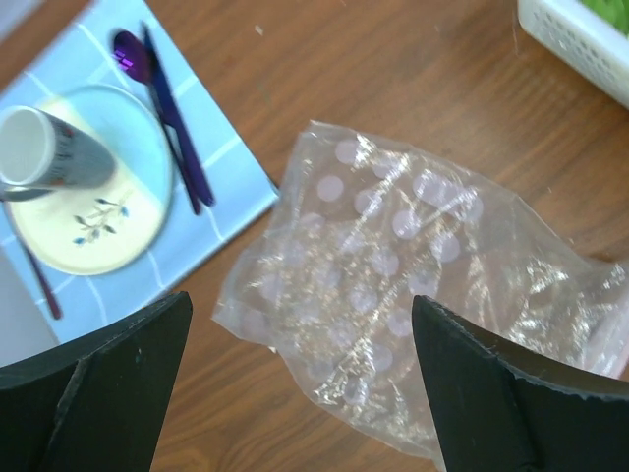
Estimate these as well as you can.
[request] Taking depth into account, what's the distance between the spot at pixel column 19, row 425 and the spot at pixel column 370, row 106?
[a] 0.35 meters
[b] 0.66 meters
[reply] a
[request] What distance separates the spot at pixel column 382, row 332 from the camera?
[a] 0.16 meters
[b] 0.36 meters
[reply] b
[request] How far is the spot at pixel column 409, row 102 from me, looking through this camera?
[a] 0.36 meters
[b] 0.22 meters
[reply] a
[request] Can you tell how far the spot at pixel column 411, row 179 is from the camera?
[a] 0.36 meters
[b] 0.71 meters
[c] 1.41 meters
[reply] a
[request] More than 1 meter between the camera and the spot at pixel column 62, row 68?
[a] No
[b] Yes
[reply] a
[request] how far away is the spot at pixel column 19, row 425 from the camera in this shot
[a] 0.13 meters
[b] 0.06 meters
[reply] b
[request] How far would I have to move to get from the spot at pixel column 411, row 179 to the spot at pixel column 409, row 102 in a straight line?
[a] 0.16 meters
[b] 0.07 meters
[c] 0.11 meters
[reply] b
